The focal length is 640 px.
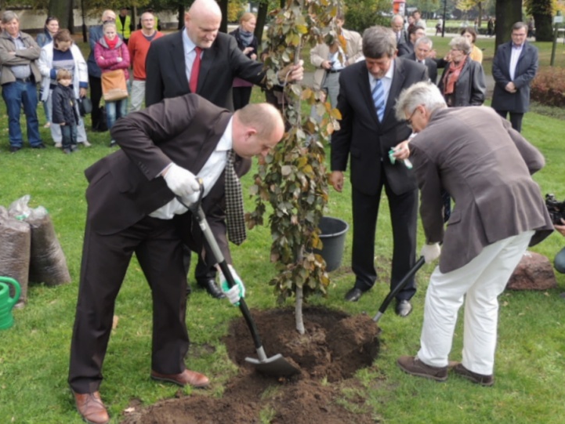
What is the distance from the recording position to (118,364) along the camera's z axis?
14.0ft

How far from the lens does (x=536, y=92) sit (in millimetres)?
16728

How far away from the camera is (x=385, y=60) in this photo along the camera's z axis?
446cm

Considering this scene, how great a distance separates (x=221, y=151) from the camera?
341cm

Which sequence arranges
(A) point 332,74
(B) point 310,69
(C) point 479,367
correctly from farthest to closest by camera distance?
(B) point 310,69 → (A) point 332,74 → (C) point 479,367

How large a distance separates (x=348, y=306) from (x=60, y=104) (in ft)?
20.6

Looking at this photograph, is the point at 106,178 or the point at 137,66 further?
the point at 137,66

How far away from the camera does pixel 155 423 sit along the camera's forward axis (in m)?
3.58

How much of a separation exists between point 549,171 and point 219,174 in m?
7.06

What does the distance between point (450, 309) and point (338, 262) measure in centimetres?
191

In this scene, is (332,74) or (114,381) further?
(332,74)

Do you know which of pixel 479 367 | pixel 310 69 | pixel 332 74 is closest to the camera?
pixel 479 367

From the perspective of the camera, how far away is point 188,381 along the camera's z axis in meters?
4.05

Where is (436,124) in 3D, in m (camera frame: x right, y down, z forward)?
(0.90, -0.51, 3.70)

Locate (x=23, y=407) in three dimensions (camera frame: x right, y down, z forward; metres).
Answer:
(-1.54, 1.16, 3.78)

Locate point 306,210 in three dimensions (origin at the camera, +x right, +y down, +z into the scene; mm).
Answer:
(161, -11, 4354)

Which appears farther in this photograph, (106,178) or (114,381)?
(114,381)

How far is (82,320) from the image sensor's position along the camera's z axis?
3.63 m

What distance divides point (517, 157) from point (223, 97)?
231cm

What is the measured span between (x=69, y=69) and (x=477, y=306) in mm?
7768

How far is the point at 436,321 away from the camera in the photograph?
3.98 metres

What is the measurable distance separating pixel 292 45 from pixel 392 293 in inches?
73.5

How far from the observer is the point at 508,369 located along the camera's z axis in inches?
167
